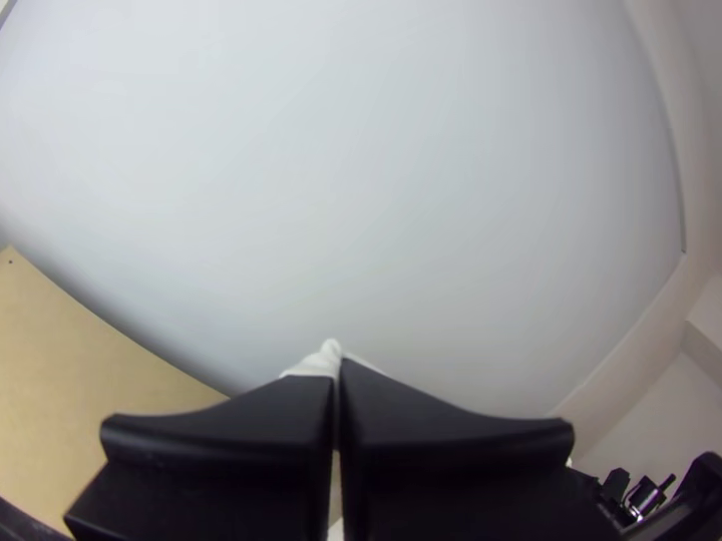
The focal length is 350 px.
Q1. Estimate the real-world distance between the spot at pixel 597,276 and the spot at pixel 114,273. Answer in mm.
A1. approx. 1123 mm

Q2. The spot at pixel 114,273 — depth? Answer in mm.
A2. approx. 489 mm

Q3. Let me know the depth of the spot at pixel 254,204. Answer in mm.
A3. approx. 512 mm

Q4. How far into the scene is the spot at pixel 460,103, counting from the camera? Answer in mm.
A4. approx. 520 mm

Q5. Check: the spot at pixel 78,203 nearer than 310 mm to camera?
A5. no

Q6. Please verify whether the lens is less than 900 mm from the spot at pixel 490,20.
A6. yes

